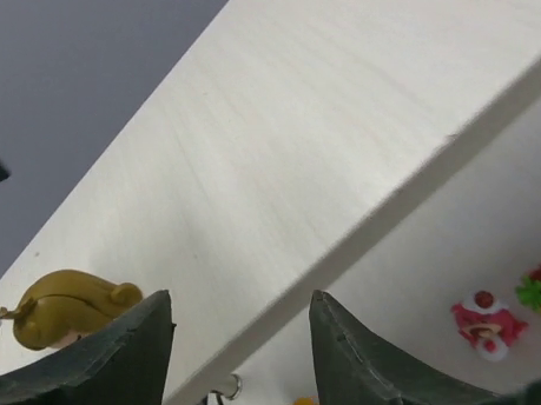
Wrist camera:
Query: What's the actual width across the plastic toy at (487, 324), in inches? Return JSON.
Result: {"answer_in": 2}
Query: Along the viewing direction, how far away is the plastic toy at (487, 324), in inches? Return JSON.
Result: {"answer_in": 13}
